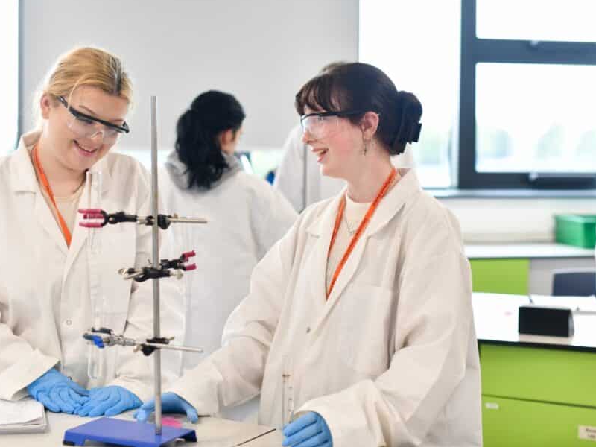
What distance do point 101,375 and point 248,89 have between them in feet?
10.6

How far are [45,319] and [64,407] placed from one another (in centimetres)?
26

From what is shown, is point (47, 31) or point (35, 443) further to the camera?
point (47, 31)

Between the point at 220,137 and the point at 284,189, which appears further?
the point at 284,189

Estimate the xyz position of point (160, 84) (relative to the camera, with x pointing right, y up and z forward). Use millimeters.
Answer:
(-785, 794, 4976)

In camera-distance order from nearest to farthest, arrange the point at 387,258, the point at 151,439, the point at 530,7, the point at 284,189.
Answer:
1. the point at 151,439
2. the point at 387,258
3. the point at 284,189
4. the point at 530,7

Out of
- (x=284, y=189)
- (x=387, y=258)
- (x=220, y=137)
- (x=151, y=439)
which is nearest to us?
(x=151, y=439)

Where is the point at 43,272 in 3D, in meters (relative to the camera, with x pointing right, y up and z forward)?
(-0.62, -0.12, 2.11)

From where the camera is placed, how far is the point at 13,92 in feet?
16.1

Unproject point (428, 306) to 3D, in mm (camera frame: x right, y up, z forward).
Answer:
(275, -175, 1855)

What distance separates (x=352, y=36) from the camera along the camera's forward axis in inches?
206

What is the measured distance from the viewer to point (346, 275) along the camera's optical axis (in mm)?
1968

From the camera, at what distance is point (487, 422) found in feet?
9.50

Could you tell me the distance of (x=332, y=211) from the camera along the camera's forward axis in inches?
83.3

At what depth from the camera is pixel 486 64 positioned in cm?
569

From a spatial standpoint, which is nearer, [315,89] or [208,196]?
[315,89]

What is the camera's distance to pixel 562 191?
18.9 ft

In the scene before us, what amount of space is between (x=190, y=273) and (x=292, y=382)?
1.62 metres

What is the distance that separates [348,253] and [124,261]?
1.66 feet

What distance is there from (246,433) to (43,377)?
1.70ft

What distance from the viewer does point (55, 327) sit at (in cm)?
211

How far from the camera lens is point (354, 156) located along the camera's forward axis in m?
2.02

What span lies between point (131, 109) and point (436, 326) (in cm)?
96
